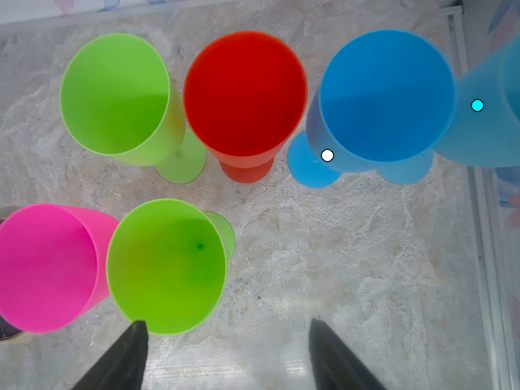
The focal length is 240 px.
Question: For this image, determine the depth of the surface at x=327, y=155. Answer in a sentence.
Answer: The surface at x=327, y=155 appears at a camera distance of 0.192 meters.

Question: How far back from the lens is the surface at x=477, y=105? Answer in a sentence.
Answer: The surface at x=477, y=105 sits 0.190 meters from the camera.

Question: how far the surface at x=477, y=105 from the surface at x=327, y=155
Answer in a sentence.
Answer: The distance from the surface at x=477, y=105 to the surface at x=327, y=155 is 0.103 meters.

